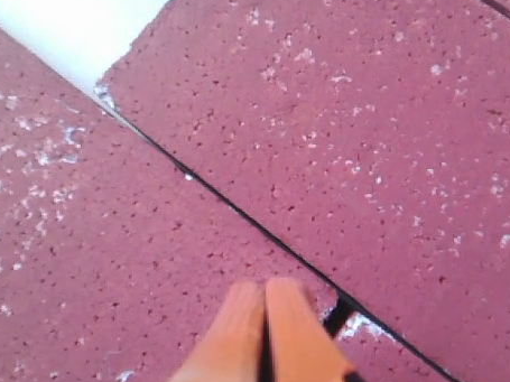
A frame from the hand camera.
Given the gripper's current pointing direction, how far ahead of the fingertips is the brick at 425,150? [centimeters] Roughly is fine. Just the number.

9

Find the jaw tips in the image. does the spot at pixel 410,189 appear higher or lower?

higher

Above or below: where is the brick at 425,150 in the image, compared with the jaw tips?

above

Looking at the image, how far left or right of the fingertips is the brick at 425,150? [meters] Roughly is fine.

right: 0.06

